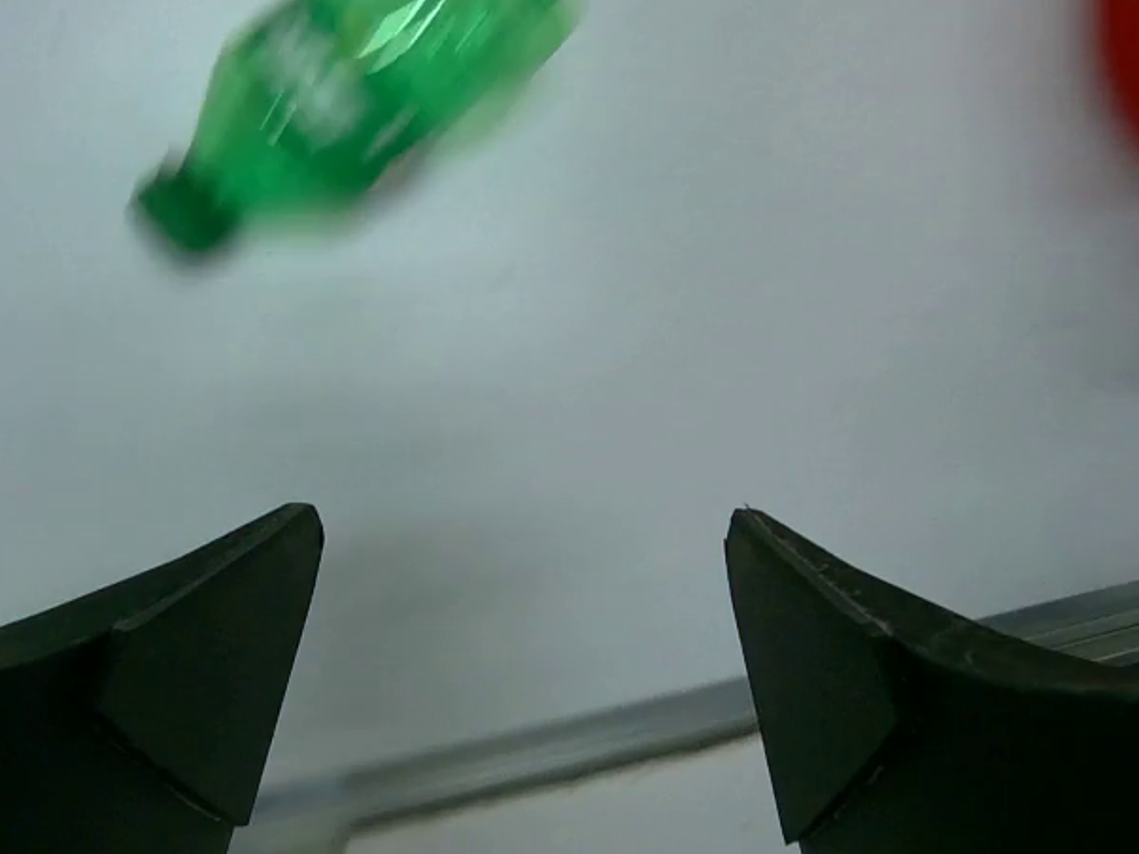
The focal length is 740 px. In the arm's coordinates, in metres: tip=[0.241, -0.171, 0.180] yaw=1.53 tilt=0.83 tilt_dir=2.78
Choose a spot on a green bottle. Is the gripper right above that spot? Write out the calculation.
Green bottle: pixel (363, 84)
Spot straight below the gripper: (405, 440)
Offset right in the image ≈ -0.019 m
Offset up in the image ≈ 0.122 m
Image right, in the arm's axes = (cos(yaw), sin(yaw)) = (cos(1.53), sin(1.53)) = (0.041, 0.999)
Image up, in the arm's axes = (-sin(yaw), cos(yaw)) = (-0.999, 0.041)
Move = offset right × image right + offset up × image up = -0.019 × (0.041, 0.999) + 0.122 × (-0.999, 0.041) = (-0.123, -0.014) m
Goal = tip + move = (0.241, -0.171) + (-0.123, -0.014) = (0.118, -0.185) m
Length of the move = √((-0.123)² + (-0.014)²) = 0.124 m
Lined up (within 0.02 m)? 0.124 ≥ 0.02, so no
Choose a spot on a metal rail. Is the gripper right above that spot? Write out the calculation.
Metal rail: pixel (524, 745)
Spot straight below the gripper: (405, 440)
Offset right in the image ≈ 0.052 m
Offset up in the image ≈ -0.144 m
Image right, in the arm's axes = (cos(yaw), sin(yaw)) = (cos(1.53), sin(1.53)) = (0.041, 0.999)
Image up, in the arm's axes = (-sin(yaw), cos(yaw)) = (-0.999, 0.041)
Move = offset right × image right + offset up × image up = 0.052 × (0.041, 0.999) + (-0.144) × (-0.999, 0.041) = (0.146, 0.046) m
Goal = tip + move = (0.241, -0.171) + (0.146, 0.046) = (0.387, -0.125) m
Length of the move = √(0.146² + 0.046²) = 0.153 m
Lined up (within 0.02 m)? 0.153 ≥ 0.02, so no
